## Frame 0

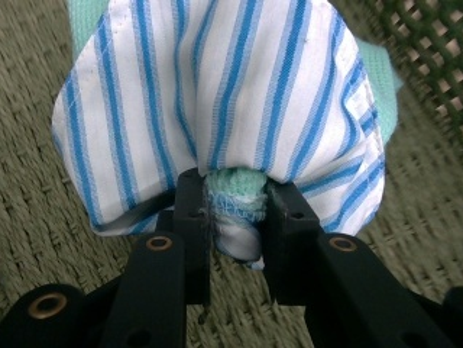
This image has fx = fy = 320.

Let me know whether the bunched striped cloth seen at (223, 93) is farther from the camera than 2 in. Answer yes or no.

yes

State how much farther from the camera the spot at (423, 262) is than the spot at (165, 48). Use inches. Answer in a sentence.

Subtracting the depth of the spot at (165, 48) from that of the spot at (423, 262) gives 3.3 in.

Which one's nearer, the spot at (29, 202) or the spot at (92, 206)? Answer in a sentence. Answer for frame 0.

Weighing the spot at (29, 202) against the spot at (92, 206) for camera distance, the nearer is the spot at (92, 206).

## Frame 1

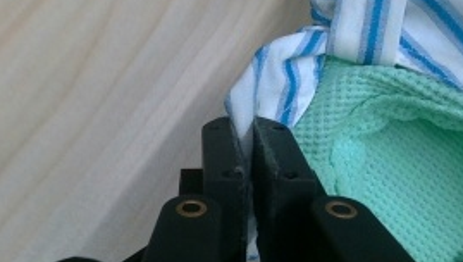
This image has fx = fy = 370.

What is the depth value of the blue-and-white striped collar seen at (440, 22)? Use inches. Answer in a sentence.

The depth of the blue-and-white striped collar seen at (440, 22) is 4.3 in.

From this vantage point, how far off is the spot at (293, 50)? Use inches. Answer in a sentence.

The camera is separated from the spot at (293, 50) by 4.1 in.

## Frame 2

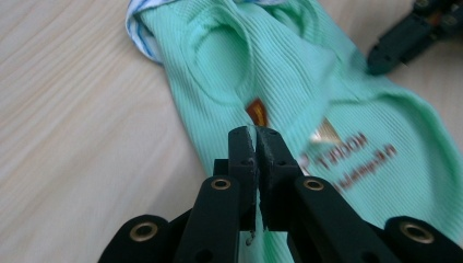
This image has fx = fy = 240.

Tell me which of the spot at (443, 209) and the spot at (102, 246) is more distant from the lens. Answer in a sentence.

Of the spot at (443, 209) and the spot at (102, 246), the camera is farther from the spot at (443, 209).

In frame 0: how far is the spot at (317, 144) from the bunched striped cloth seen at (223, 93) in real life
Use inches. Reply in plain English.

Straight-line distance, the bunched striped cloth seen at (223, 93) to the spot at (317, 144): 1.2 in.

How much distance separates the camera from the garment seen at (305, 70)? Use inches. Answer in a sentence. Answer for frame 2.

The z-distance from the camera to the garment seen at (305, 70) is 5.8 in.

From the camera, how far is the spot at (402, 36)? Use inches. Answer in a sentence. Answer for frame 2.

In camera coordinates, the spot at (402, 36) has a depth of 6.6 in.

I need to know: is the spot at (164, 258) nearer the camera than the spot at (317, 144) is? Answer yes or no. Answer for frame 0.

yes

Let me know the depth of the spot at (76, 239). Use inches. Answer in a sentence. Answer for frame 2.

The camera is separated from the spot at (76, 239) by 4.8 in.

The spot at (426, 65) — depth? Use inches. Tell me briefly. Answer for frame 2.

The spot at (426, 65) sits 8.2 in from the camera.

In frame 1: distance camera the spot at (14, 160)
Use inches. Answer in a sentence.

Looking through the camera, the spot at (14, 160) is about 5.2 in away.

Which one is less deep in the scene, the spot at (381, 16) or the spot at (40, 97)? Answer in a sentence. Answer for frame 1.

The nearer to the camera, of the spot at (381, 16) and the spot at (40, 97), is the spot at (381, 16).

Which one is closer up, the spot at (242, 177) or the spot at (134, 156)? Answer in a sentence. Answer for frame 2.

Of the spot at (134, 156) and the spot at (242, 177), the one nearer the lens is the spot at (242, 177).

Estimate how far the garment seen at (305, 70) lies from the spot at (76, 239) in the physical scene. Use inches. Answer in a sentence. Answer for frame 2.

Between the spot at (76, 239) and the garment seen at (305, 70), the distance is 6.2 in.

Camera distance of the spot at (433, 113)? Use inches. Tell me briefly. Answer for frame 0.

The camera depth at the spot at (433, 113) is 7.4 in.

